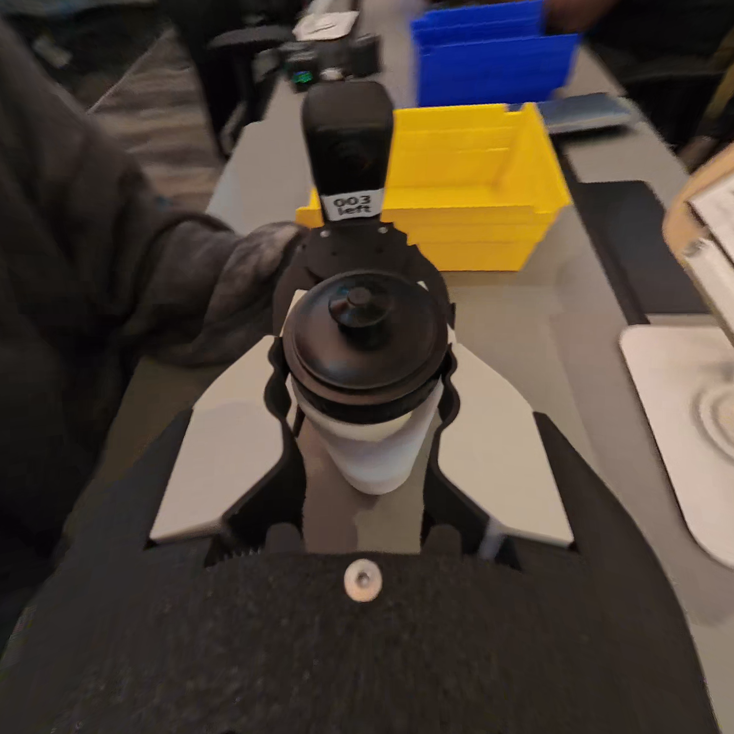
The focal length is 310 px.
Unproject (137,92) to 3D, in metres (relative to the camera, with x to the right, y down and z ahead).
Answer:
(-1.874, -2.239, 2.510)

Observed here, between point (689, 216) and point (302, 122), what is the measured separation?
30.2cm

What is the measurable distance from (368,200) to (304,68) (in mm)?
779

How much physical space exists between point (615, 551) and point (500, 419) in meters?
0.04

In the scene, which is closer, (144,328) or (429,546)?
(429,546)

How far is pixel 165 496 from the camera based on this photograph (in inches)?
2.56

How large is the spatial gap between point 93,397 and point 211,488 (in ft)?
1.23

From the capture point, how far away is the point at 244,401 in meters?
0.09

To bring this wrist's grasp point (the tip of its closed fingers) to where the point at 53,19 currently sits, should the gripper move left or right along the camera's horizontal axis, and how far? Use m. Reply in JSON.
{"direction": "left", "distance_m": 2.762}

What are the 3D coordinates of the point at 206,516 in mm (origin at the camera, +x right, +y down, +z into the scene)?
(-32, 30, 61)

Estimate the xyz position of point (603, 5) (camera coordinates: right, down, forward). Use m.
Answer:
(0.550, -0.840, 0.715)

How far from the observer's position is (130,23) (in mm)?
3074

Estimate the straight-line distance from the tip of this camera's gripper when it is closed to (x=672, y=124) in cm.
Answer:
137.3

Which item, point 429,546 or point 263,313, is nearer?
point 429,546

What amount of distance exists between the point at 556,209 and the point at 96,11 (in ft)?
16.70

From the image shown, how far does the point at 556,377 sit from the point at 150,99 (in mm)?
3541

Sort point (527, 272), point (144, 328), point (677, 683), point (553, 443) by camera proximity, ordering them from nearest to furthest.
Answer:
point (677, 683) → point (553, 443) → point (144, 328) → point (527, 272)

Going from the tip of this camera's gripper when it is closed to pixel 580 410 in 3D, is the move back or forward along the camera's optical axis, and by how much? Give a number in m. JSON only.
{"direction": "forward", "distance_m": 0.165}

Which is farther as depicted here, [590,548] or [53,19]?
[53,19]

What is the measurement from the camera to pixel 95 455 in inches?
12.74

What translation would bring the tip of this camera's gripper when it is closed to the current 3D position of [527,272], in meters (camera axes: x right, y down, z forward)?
(0.209, -0.113, 0.257)

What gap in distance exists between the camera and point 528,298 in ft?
1.25

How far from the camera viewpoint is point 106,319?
34.4 cm

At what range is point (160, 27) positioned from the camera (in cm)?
322.1

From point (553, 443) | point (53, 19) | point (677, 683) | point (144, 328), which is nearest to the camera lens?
point (677, 683)

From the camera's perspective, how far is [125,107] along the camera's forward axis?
7.835ft

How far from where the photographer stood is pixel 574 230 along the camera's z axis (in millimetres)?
429
